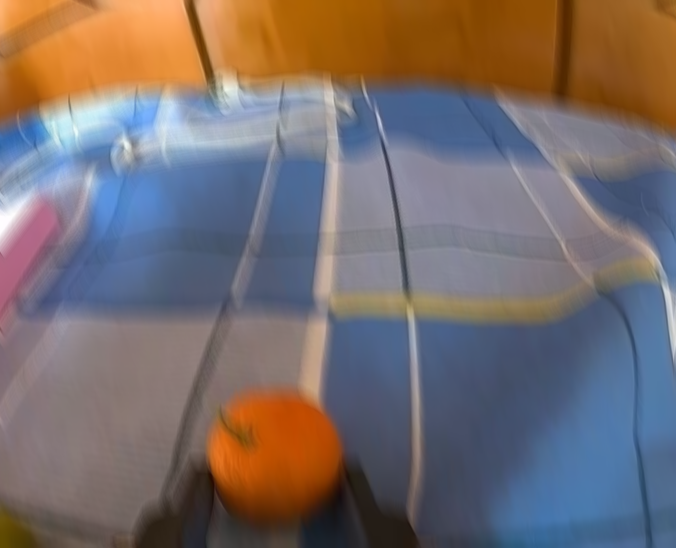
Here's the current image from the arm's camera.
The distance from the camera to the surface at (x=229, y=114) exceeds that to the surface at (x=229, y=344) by 18.7 cm.
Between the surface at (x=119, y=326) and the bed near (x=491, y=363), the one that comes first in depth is the bed near (x=491, y=363).
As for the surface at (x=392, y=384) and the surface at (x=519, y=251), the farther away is the surface at (x=519, y=251).
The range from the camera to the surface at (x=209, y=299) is 19.2 cm.
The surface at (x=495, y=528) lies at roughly 10.4 cm from the camera.
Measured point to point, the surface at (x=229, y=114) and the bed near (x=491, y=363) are 30.9 cm apart.
